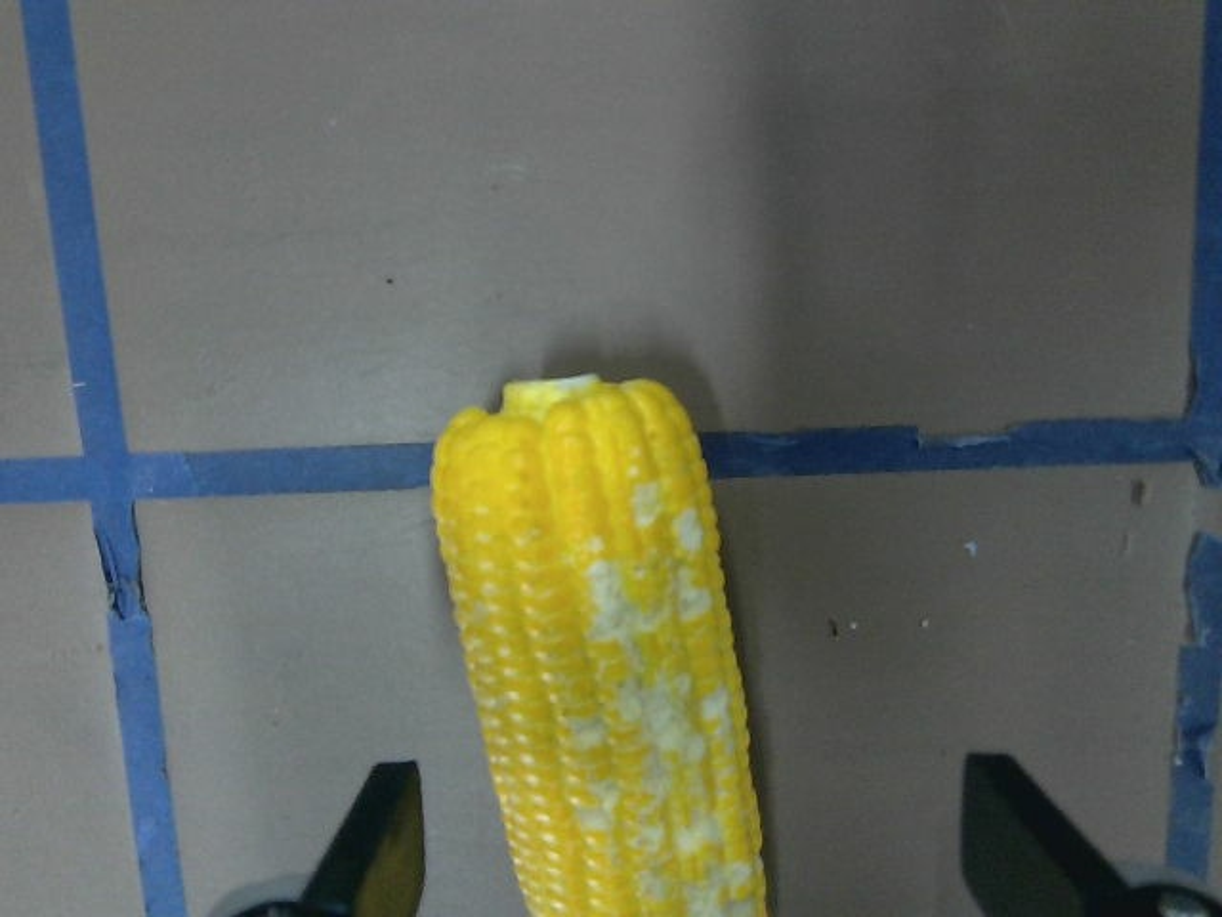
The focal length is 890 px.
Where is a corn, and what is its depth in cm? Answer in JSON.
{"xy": [579, 539], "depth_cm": 14.7}
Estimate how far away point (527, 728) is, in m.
0.155
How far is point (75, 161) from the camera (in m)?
0.182
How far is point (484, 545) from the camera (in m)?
0.151
